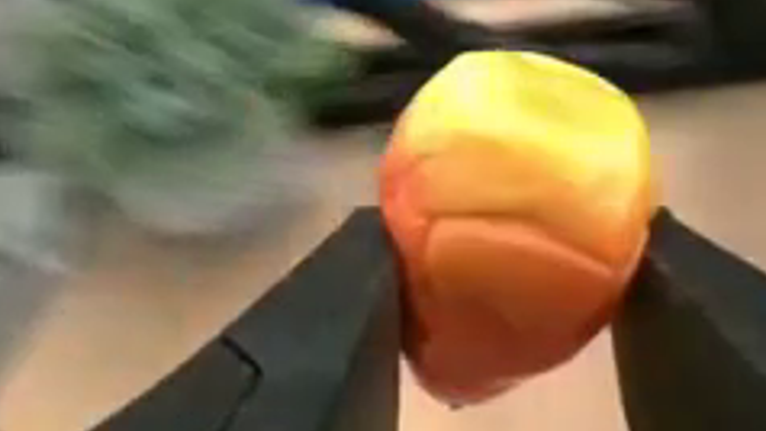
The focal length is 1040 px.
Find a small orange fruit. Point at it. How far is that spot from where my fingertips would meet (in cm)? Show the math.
Where the fingertips would meet: at (497, 249), depth ≈ 10.9 cm
Small orange fruit: at (519, 258), depth ≈ 9.0 cm
Forward = object depth - fingertip depth = 9.0 - 10.9 = -1.9 cm
Right of the fingertips ≈ 0.0 cm
Down from the fingertips ≈ -0.2 cm
Straight-line distance = sqrt(forward^2 + right^2 + down^2) = sqrt((-1.9)^2 + 0.0^2 + (-0.2)^2) = 1.9 cm
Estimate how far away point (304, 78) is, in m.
0.50
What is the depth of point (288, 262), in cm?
49.9
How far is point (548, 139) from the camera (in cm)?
9.1
